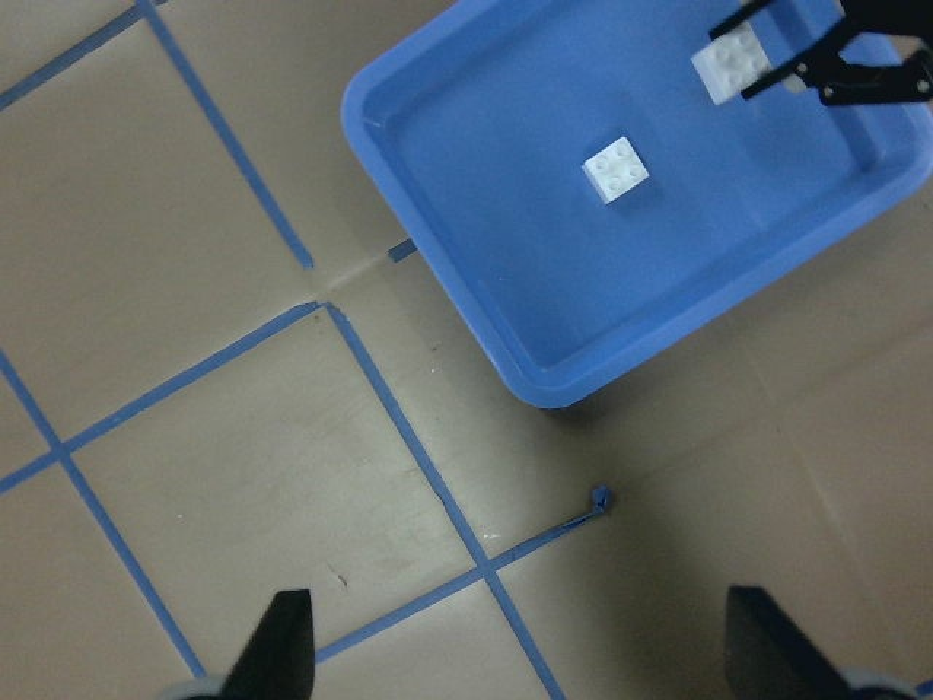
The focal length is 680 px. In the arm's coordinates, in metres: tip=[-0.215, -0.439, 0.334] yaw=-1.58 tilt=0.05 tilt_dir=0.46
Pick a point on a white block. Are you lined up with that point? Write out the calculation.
White block: pixel (614, 171)
Where the gripper would land: (501, 398)
Gap right in the picture: about 0.079 m
Gap up in the picture: about 0.158 m
Picture right, in the arm's axes = (cos(yaw), sin(yaw)) = (cos(-1.58), sin(-1.58)) = (-0.009, -1.000)
Picture up, in the arm's axes = (-sin(yaw), cos(yaw)) = (1.000, -0.009)
Move = gap right * picture right + gap up * picture up = 0.079 * (-0.009, -1.000) + 0.158 * (1.000, -0.009) = (0.157, -0.080) m
New position = tip + move = (-0.215, -0.439) + (0.157, -0.080) = (-0.058, -0.519) m
Length of the move = sqrt(0.157^2 + (-0.080)^2) = 0.176 m
Lined up (within 0.02 m)? 0.176 >= 0.02, so no
